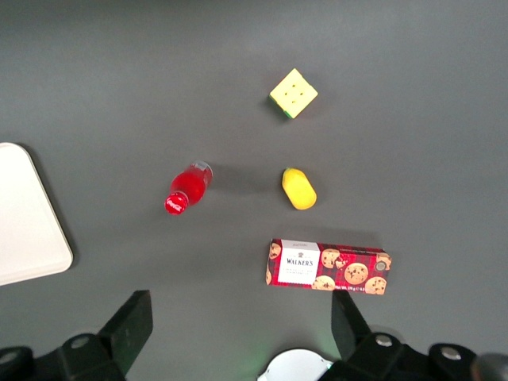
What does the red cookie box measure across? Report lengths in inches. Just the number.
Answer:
3.7
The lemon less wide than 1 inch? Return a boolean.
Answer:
False
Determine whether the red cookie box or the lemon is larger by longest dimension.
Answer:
red cookie box
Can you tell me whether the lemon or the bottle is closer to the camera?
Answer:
bottle
